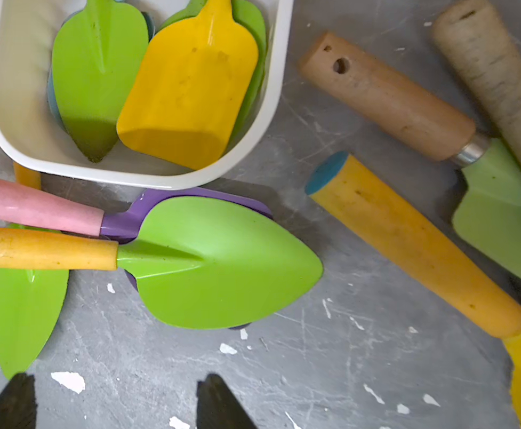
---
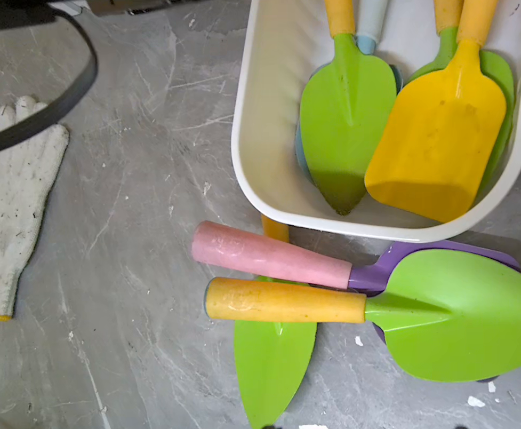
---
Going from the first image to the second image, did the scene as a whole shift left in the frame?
No
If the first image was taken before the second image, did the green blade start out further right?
No
